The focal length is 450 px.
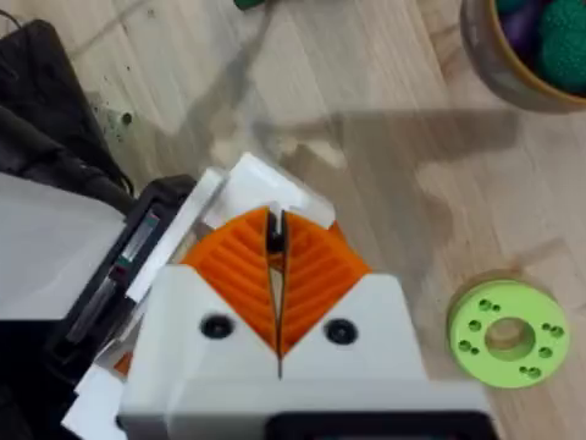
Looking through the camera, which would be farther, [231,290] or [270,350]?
[231,290]

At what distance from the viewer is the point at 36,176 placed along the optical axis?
201 mm

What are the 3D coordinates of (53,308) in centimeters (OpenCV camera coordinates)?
(-10.1, 3.7, 18.3)

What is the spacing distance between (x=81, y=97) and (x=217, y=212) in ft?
0.850

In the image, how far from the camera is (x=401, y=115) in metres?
0.361

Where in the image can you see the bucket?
(497,66)

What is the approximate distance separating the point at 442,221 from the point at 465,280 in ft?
0.176

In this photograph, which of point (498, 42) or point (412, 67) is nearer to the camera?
point (498, 42)

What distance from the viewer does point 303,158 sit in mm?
376

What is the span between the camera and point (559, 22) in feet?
0.882

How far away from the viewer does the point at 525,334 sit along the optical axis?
0.377 m

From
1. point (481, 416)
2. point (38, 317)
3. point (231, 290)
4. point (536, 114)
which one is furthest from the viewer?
point (536, 114)

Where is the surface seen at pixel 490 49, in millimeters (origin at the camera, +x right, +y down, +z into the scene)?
(122, -106, 281)

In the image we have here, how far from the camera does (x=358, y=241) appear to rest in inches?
15.12

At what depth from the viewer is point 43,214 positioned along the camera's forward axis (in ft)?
0.520

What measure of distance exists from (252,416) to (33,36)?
0.409 m

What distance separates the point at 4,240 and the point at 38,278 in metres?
0.025

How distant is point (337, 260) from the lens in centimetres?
14.6
